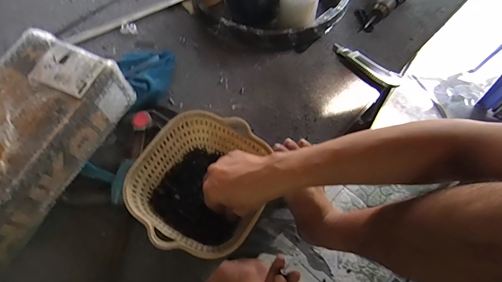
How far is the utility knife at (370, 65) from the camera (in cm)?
64.5
